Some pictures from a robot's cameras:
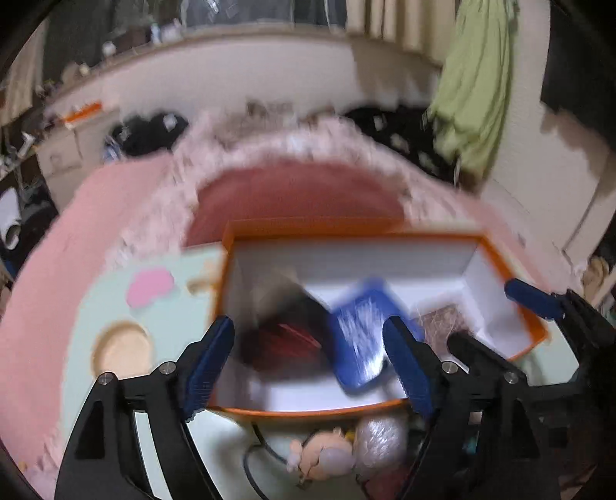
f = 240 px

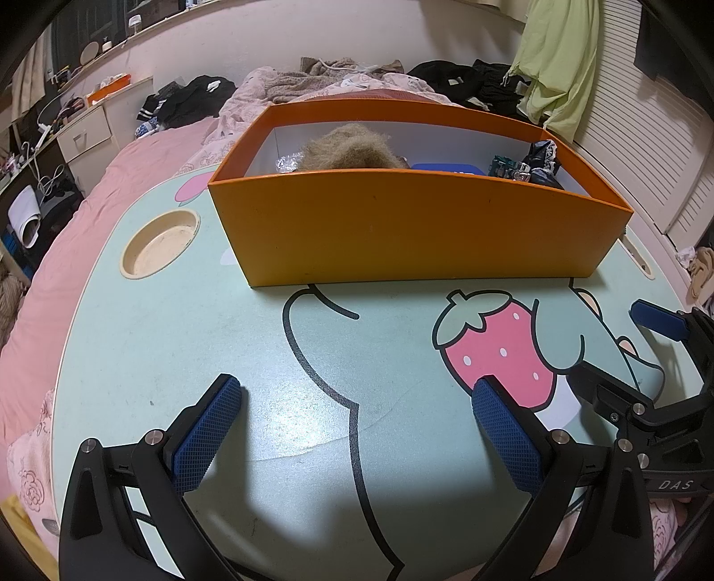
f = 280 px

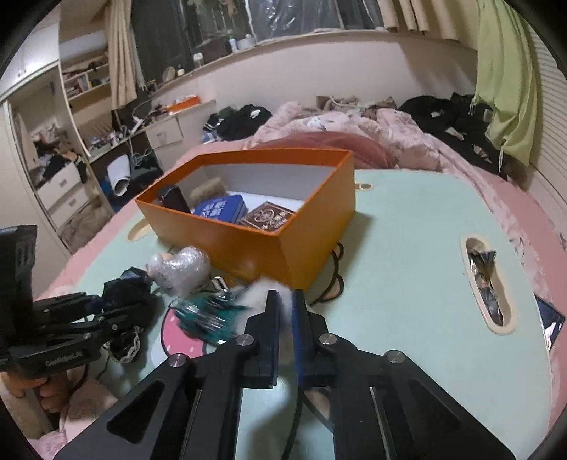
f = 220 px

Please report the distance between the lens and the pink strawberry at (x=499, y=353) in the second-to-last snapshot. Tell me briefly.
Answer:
129 mm, roughly.
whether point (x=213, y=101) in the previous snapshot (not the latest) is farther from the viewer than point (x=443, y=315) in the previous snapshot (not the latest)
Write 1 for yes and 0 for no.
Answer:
1
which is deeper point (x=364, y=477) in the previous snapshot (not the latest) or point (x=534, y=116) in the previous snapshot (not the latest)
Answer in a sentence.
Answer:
Point (x=534, y=116) in the previous snapshot (not the latest) lies farther out.
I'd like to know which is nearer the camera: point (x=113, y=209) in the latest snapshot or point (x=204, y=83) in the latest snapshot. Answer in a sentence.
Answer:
The nearer one is point (x=204, y=83) in the latest snapshot.
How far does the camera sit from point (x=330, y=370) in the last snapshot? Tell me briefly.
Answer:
Roughly 65 mm from the viewpoint.
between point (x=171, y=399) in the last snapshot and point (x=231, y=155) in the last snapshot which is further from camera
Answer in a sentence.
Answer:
Point (x=231, y=155) in the last snapshot is further.
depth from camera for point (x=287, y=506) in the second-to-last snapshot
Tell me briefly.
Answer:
Approximately 88 mm.
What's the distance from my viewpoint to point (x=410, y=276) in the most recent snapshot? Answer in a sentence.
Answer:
The camera is 149 mm from point (x=410, y=276) in the most recent snapshot.
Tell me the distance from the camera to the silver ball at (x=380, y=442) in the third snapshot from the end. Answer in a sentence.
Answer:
It's 95 mm away.
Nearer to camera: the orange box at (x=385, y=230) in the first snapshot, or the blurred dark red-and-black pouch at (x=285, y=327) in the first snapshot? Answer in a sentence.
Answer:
Pretty sure it's the blurred dark red-and-black pouch.
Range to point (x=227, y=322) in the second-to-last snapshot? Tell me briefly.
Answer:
Approximately 140 mm.
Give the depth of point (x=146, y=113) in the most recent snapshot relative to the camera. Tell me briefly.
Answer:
Close to 1419 mm.
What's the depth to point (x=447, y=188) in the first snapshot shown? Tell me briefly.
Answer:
Roughly 864 mm.
